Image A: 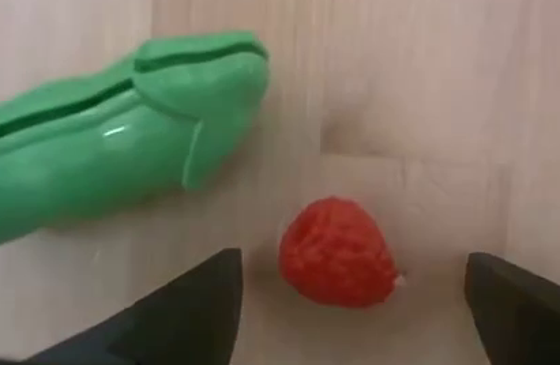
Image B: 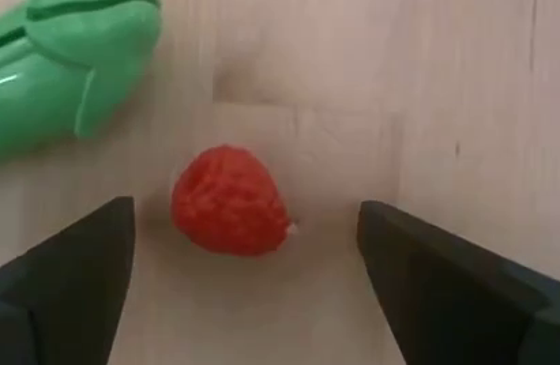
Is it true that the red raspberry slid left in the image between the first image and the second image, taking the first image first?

Yes.

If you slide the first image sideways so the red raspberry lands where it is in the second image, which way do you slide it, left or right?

Left.

